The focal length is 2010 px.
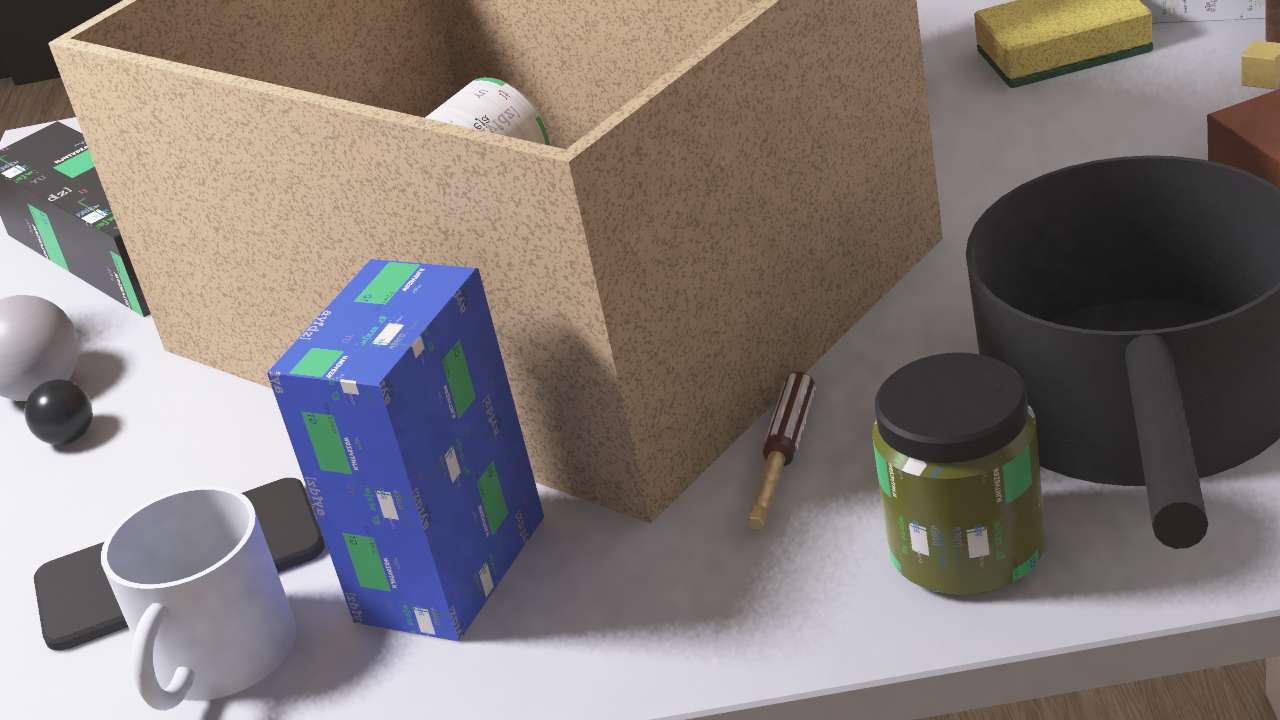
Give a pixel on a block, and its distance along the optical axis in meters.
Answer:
(1261, 65), 1.309 meters

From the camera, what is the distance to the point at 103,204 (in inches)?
52.73

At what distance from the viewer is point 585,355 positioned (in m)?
1.01

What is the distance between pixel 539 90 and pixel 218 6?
9.29 inches

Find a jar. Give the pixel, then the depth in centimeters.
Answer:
[959,473], 92.4 centimeters

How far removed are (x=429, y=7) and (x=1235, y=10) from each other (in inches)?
22.05

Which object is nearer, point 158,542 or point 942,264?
point 158,542

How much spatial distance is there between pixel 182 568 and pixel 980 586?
1.352 feet

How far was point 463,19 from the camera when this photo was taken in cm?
139.0

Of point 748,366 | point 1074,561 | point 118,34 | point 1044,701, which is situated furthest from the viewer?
point 1044,701

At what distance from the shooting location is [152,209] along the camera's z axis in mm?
1203

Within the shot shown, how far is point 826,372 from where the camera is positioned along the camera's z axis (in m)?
1.14

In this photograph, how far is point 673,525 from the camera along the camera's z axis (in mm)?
1056

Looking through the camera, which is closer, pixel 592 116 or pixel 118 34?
pixel 118 34

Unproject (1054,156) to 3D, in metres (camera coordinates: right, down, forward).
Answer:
(0.267, -0.131, 1.294)

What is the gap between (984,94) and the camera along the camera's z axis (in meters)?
1.38

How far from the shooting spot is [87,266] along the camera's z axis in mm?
1367

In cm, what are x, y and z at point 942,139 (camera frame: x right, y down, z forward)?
(20.1, -14.7, 133.8)

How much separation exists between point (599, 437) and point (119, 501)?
0.31m
